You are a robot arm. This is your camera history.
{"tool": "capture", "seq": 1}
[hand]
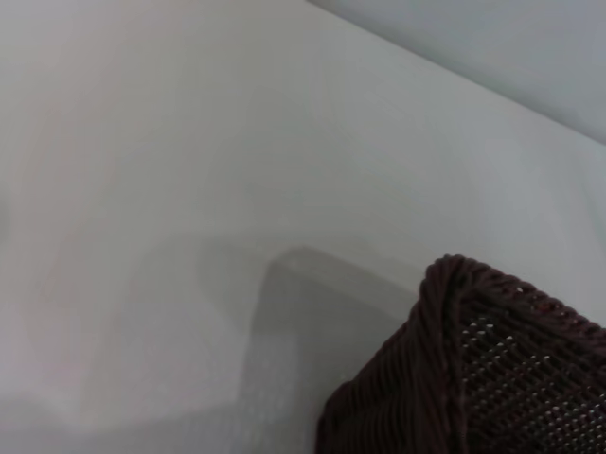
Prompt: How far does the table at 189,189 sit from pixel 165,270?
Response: Close to 5.4 cm.

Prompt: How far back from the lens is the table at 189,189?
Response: About 32.1 cm from the camera.

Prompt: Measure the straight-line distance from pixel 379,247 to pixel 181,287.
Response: That's roughly 14.2 cm.

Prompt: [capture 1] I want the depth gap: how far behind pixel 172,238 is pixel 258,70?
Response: Looks like 9.9 cm.

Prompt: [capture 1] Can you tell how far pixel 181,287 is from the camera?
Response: Somewhere near 28.9 cm.

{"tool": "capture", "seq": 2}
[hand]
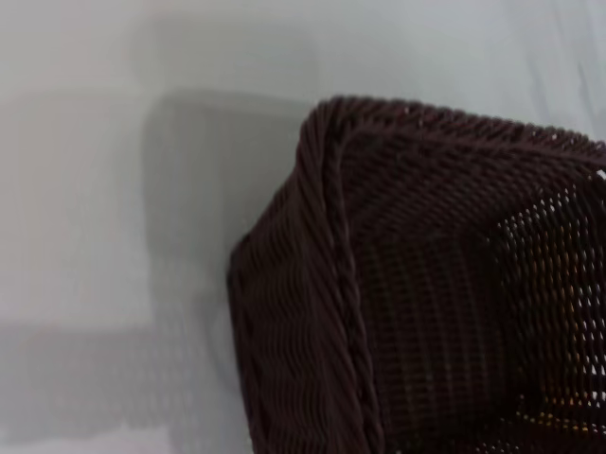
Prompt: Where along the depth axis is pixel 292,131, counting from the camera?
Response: The camera is 34.3 cm from pixel 292,131.

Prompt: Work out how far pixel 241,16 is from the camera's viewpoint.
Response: Pixel 241,16 sits about 34.0 cm away.

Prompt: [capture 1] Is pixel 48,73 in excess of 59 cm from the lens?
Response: no

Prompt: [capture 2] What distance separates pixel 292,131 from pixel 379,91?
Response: approx 8.4 cm

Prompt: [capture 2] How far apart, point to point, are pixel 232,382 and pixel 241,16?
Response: Roughly 20.8 cm in a straight line.

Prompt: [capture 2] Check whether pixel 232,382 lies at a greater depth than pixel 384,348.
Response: no

